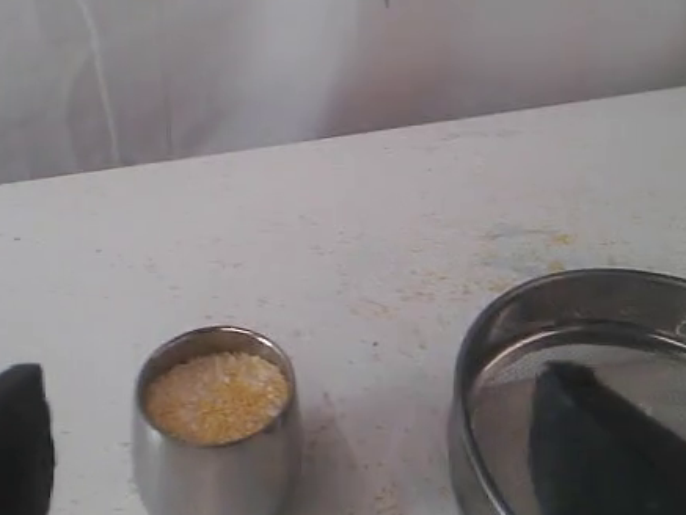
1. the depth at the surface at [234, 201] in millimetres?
Maybe 565 mm.
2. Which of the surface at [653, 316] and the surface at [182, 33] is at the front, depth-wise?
That would be the surface at [653, 316].
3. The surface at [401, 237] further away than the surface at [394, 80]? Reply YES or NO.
NO
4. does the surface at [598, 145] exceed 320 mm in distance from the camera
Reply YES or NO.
YES
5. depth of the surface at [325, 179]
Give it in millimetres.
597 mm.
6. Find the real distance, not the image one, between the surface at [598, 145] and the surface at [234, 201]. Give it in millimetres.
They're about 313 mm apart.
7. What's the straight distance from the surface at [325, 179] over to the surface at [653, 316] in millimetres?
Roughly 257 mm.
